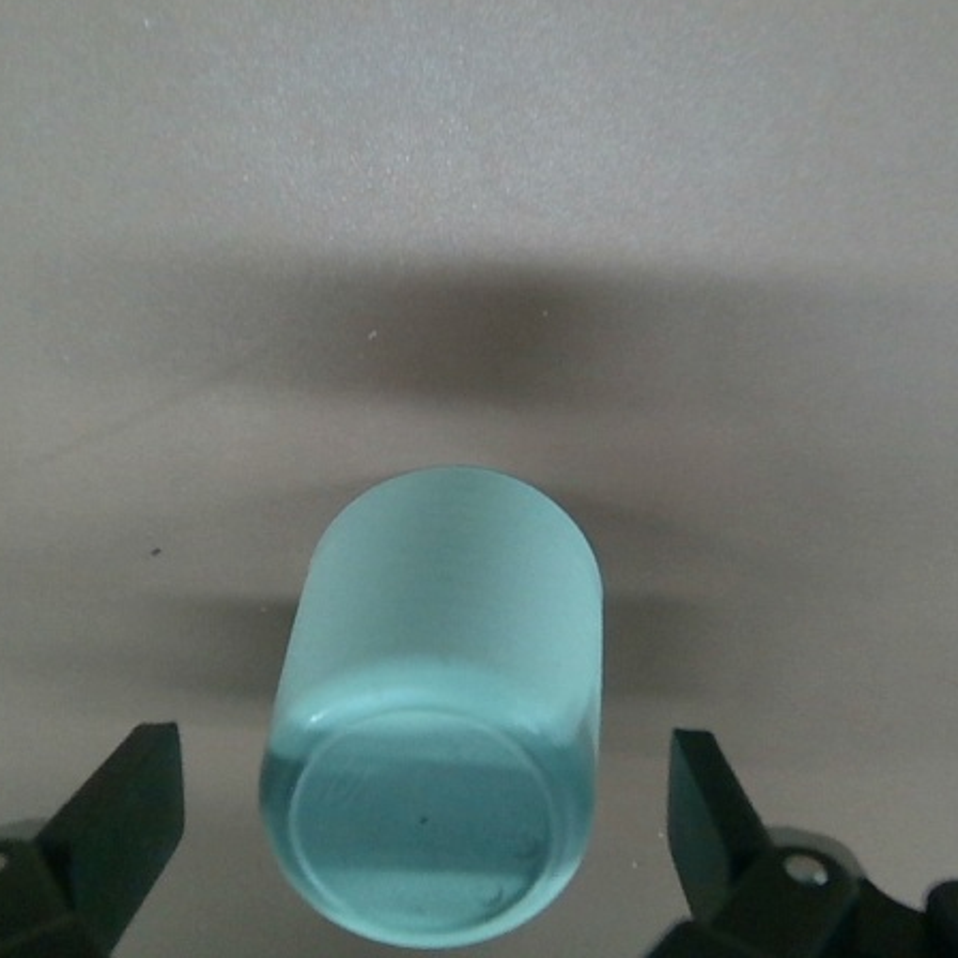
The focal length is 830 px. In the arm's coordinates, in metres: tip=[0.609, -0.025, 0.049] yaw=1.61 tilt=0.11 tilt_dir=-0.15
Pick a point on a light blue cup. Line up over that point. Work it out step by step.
Light blue cup: at (428, 777)
Going straight down, the gripper lands at: (434, 749)
Gap right in the picture ≈ 0.002 m
Gap up in the picture ≈ 0.015 m, after correcting for the viewing angle (in raw pixels, the point is below the landing spot)
Picture right, in the arm's axes = (cos(yaw), sin(yaw)) = (cos(1.61), sin(1.61)) = (-0.039, 0.999)
Picture up, in the arm's axes = (-sin(yaw), cos(yaw)) = (-0.999, -0.039)
Move = gap right × picture right + gap up × picture up = 0.002 × (-0.039, 0.999) + 0.015 × (-0.999, -0.039) = (-0.015, 0.001) m
Goal = tip + move = (0.609, -0.025) + (-0.015, 0.001) = (0.594, -0.024) m
Distance to move = √((-0.015)² + 0.001²) = 0.015 m
Lined up before moving (within 0.02 m)? 0.015 < 0.02, so yes
